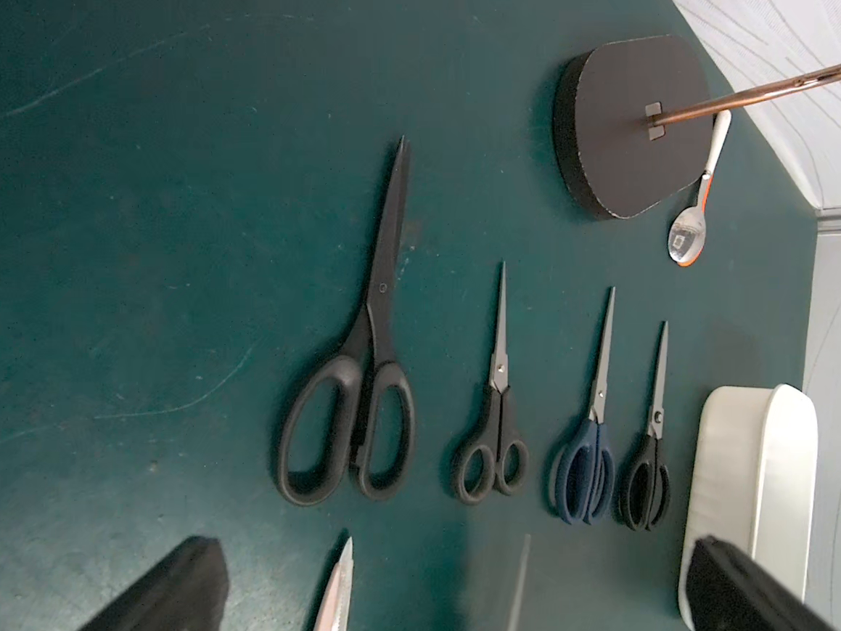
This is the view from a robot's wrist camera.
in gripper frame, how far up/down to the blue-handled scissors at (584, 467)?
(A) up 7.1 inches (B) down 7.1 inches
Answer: (B)
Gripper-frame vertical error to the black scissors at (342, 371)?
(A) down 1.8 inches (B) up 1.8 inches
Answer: (A)
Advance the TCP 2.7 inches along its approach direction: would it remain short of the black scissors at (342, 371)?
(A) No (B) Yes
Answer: (B)
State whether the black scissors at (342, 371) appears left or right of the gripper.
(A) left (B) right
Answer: (A)
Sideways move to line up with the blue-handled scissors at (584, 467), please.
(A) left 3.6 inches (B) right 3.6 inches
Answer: (B)
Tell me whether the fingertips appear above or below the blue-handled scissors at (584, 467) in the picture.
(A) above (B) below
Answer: (B)
